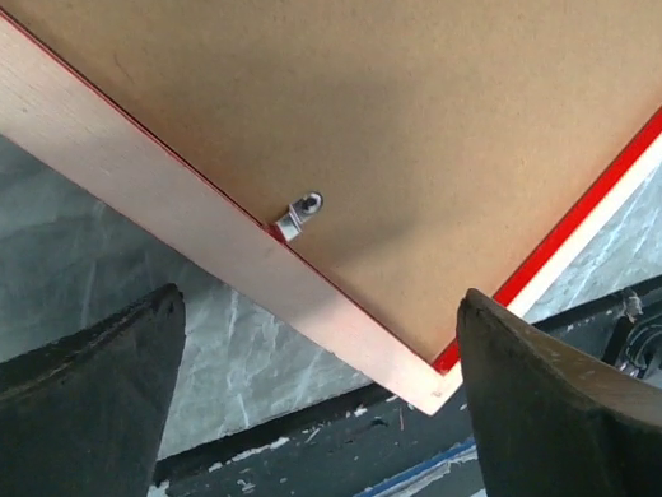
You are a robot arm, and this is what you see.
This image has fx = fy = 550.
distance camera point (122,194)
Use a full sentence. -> Point (122,194) lies at roughly 11.8 cm from the camera.
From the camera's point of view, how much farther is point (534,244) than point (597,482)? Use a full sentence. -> The depth gap between point (597,482) and the farther point (534,244) is 15.3 cm.
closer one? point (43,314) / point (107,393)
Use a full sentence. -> Checking point (43,314) against point (107,393), the one with less depth is point (107,393).
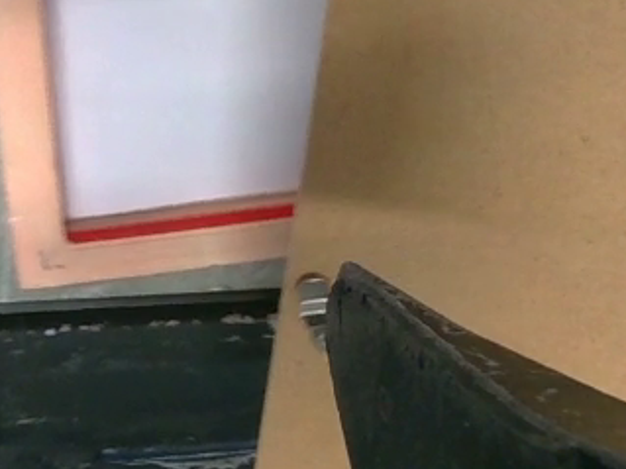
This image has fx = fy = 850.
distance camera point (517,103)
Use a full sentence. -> Point (517,103) lies at roughly 17.0 cm from the camera.
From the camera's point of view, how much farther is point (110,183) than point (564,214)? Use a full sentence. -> The depth gap between point (564,214) and the farther point (110,183) is 8.2 cm.
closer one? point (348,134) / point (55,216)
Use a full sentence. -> Checking point (348,134) against point (55,216), the one with less depth is point (348,134).
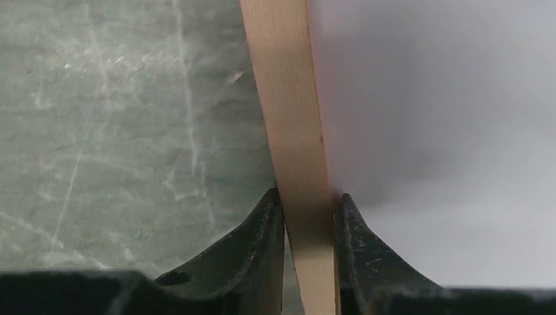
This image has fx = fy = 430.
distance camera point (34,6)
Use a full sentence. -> Point (34,6) lies at roughly 11.9 cm from the camera.
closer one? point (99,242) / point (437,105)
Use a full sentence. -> Checking point (99,242) against point (437,105), the one with less depth is point (437,105).
